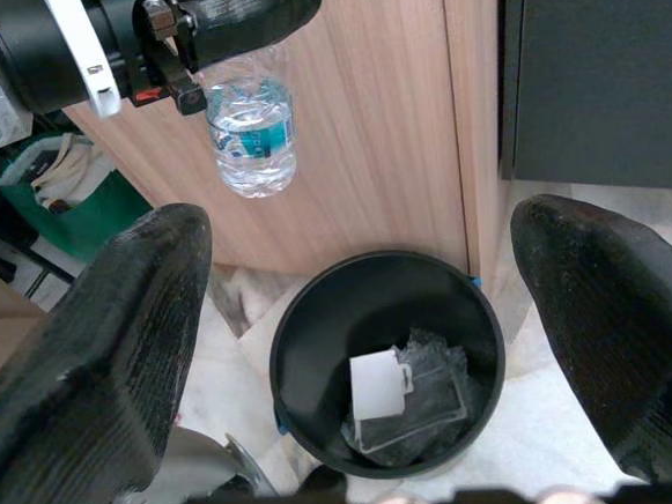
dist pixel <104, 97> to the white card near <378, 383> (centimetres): 56.5
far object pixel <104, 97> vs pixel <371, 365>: pixel <371, 365>
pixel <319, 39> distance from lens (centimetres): 41.2
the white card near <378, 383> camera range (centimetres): 66.9
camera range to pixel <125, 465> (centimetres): 6.7
